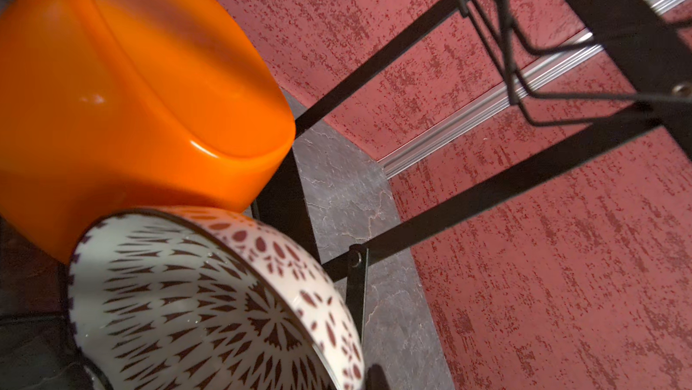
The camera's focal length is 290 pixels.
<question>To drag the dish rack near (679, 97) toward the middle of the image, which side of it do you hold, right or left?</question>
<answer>left</answer>
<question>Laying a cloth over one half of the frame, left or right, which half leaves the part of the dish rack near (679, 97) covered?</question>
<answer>right</answer>
